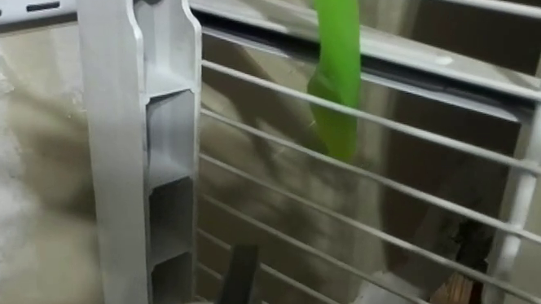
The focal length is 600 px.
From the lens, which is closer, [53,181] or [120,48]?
[120,48]

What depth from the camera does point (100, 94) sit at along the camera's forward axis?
1.017 feet

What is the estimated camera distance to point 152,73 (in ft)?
0.959

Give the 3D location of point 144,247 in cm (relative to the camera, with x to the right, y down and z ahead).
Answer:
(-6.7, 5.2, 32.4)

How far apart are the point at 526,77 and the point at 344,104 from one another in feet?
0.233

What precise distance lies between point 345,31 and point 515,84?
60mm

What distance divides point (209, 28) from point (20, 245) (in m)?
0.189

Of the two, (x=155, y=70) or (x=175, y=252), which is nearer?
(x=155, y=70)

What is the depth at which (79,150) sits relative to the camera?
1.250ft

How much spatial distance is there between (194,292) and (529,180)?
221 mm

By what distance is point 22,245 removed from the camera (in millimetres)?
372

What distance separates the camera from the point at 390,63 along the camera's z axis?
8.91 inches

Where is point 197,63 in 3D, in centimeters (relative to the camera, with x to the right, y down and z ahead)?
(-3.4, -4.1, 28.7)

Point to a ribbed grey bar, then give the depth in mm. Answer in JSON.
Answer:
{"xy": [111, 112], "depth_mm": 306}

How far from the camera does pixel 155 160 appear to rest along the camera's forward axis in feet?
1.013

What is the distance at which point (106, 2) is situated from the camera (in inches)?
10.90

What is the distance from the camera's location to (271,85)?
263mm

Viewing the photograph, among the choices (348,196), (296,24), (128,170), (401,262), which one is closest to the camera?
(296,24)
